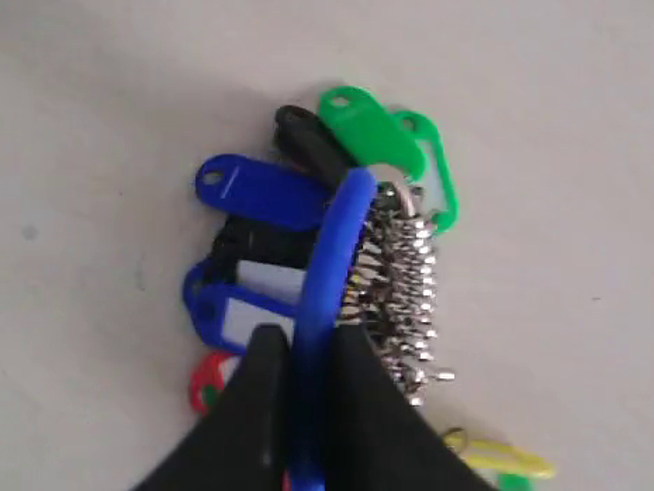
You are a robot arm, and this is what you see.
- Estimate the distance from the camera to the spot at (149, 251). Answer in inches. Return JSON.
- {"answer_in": 9.1}
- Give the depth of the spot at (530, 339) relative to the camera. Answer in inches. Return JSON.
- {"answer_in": 10.0}
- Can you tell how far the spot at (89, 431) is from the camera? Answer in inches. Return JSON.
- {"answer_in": 8.8}
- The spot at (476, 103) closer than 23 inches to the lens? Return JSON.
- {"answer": true}
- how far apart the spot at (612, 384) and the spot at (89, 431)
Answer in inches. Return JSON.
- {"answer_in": 7.1}
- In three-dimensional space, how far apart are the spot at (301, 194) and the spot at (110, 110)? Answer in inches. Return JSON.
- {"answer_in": 2.8}
